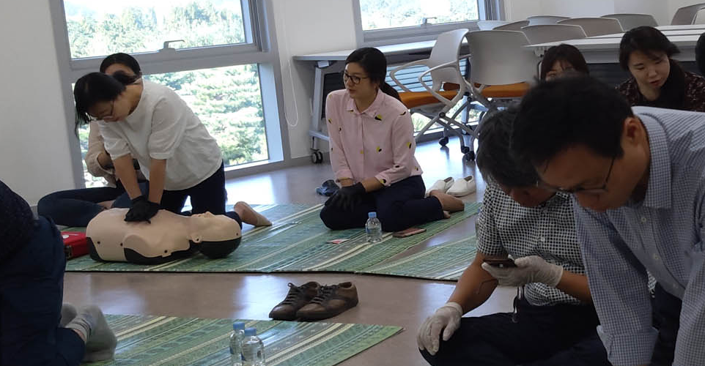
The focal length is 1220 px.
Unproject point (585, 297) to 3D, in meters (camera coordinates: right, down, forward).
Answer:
(0.62, 0.31, 3.22)

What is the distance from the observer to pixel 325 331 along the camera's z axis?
14.3ft

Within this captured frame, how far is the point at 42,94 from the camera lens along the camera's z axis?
25.8 ft

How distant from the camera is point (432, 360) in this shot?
336cm

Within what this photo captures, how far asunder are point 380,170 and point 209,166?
2.71ft

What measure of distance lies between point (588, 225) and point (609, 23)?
6.88 m

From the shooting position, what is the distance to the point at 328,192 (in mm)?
6540

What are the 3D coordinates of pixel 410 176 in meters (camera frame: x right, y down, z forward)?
(0.29, -0.03, 6.02)

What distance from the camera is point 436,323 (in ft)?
10.7

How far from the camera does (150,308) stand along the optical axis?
506 cm

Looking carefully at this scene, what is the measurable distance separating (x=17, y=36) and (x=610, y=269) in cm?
612

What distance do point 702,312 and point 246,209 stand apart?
455 centimetres

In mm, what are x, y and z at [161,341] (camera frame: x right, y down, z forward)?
(-670, 564, 4461)

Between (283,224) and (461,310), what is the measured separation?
333 cm

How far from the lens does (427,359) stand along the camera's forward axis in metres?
3.36

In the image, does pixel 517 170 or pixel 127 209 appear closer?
pixel 517 170

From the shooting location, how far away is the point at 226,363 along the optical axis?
13.5 feet

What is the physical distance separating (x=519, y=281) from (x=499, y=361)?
0.29m

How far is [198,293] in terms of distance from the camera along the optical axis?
5234 millimetres
